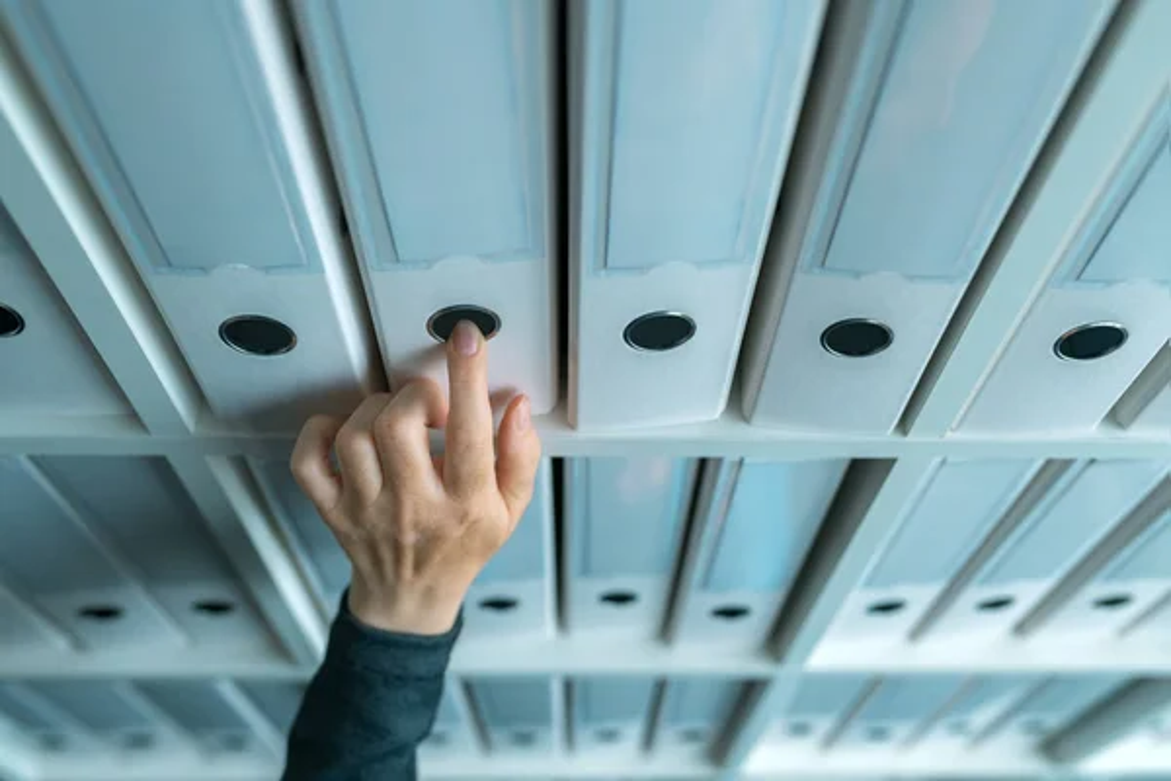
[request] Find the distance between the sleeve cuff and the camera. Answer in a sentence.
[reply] I'd estimate 66.9 cm.
